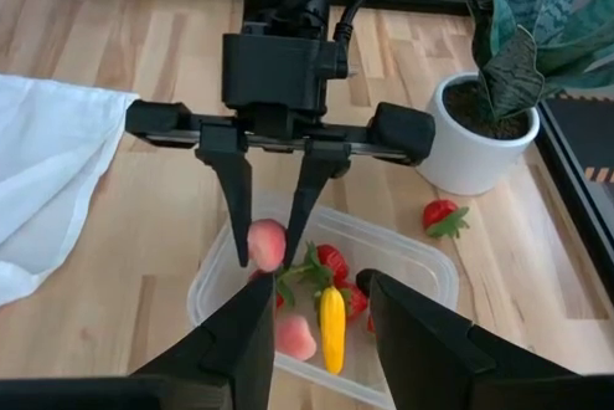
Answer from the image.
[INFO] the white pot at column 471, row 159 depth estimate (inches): 14.4
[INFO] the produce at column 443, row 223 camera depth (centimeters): 35.6
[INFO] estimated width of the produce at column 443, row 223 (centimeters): 3.4
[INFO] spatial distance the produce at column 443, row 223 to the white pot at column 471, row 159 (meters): 0.065
